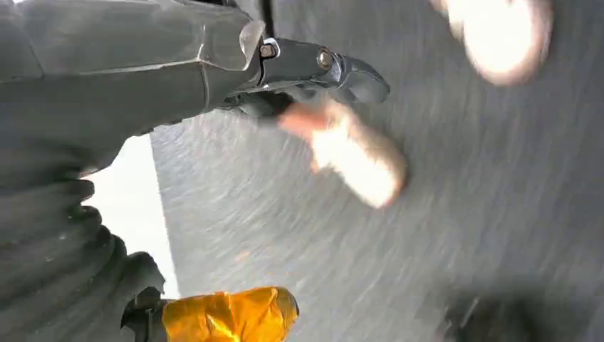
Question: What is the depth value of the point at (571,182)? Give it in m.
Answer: 0.407 m

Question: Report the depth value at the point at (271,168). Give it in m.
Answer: 0.789 m

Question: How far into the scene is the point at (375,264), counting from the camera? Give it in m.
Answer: 0.597 m

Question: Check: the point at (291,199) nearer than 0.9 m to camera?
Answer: yep

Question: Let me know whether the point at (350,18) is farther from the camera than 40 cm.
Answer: yep

